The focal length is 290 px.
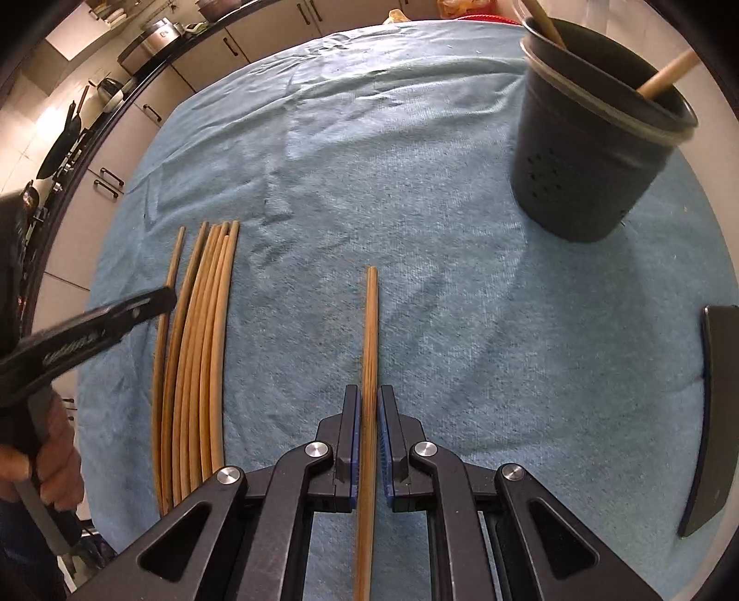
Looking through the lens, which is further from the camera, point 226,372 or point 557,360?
point 226,372

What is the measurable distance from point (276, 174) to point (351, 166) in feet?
0.189

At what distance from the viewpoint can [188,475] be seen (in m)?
0.138

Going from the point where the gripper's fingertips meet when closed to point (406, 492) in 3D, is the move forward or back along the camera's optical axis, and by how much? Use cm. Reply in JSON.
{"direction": "back", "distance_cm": 6.4}

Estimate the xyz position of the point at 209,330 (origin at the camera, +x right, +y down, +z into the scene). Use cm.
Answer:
(-9.6, 0.6, 15.8)

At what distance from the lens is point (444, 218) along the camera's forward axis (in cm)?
14.3

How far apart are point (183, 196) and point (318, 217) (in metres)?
0.165

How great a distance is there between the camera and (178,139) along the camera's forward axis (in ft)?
0.863

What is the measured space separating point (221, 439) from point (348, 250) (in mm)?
132

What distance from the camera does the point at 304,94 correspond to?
20.8cm

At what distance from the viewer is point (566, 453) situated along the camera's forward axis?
0.098 m

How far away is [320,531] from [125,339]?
230 mm

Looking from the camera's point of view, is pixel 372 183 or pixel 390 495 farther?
pixel 372 183

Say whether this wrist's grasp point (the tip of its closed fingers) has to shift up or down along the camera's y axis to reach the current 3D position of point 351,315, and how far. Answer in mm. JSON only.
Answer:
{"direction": "up", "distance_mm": 38}

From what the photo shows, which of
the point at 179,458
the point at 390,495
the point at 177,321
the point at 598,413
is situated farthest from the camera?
the point at 177,321

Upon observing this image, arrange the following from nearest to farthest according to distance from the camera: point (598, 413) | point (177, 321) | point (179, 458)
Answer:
point (598, 413)
point (179, 458)
point (177, 321)

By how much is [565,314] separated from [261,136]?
0.874 ft

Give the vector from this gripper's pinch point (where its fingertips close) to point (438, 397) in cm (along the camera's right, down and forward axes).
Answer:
(3.3, -0.1, -0.7)

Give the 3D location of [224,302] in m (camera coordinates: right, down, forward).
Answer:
(-0.087, -0.011, 0.161)

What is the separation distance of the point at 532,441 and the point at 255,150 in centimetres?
28.0

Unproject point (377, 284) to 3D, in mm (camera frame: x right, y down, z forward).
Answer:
(7, -18, 142)

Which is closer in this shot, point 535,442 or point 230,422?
point 535,442

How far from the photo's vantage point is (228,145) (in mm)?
215

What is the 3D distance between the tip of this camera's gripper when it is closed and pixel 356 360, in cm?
1.9

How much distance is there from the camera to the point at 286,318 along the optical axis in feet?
0.495

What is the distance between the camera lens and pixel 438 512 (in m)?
0.055

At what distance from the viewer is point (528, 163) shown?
0.352 ft
